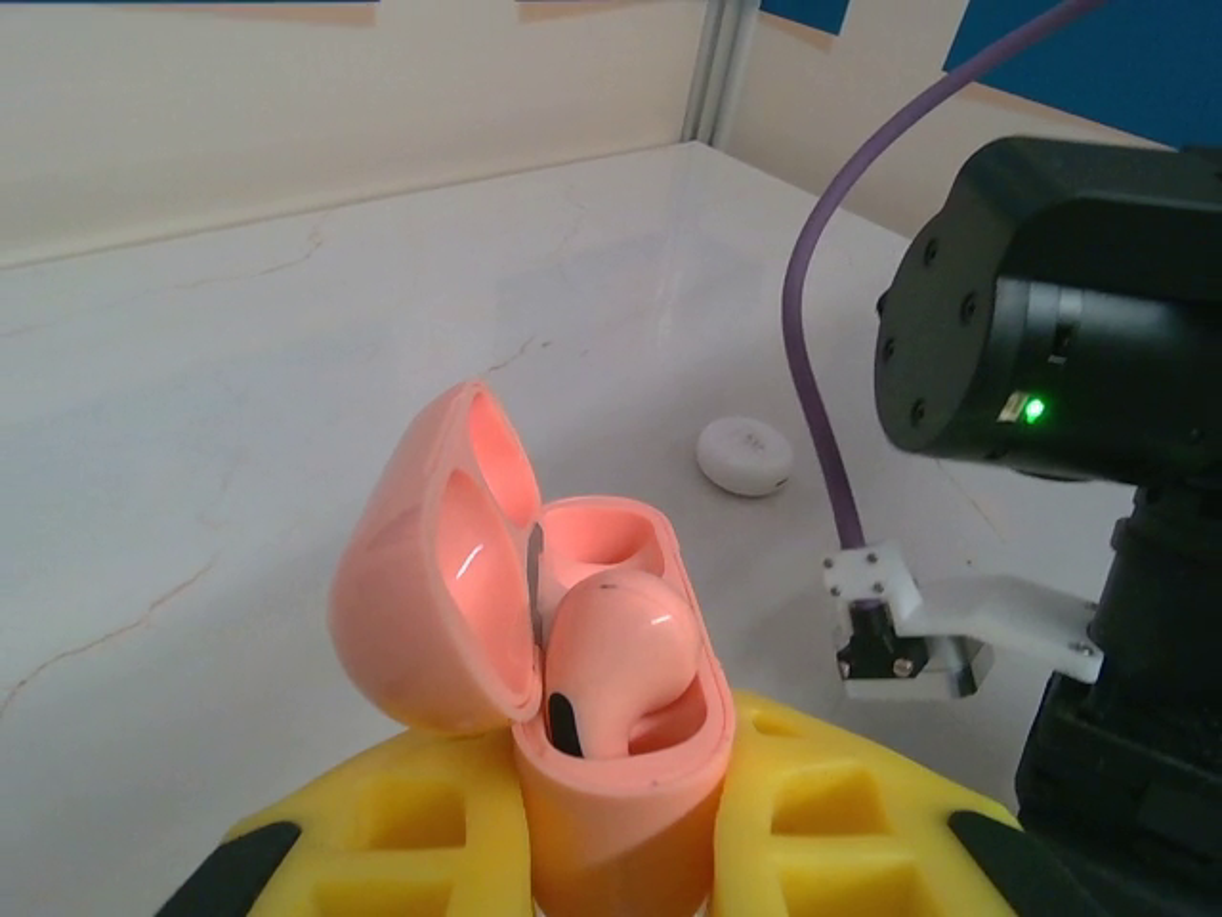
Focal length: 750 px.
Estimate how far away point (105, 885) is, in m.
0.21
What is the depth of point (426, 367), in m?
0.42
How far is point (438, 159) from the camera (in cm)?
64.7
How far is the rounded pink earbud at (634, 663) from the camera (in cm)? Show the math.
True span ≈ 1.5 cm
Edge pixels: (545, 663), (697, 663)
Span in pixels = 697 - 545 = 152 px
Depth = focal length · true span / span in pixels = 750 · 1.5 / 152 = 7.4 cm
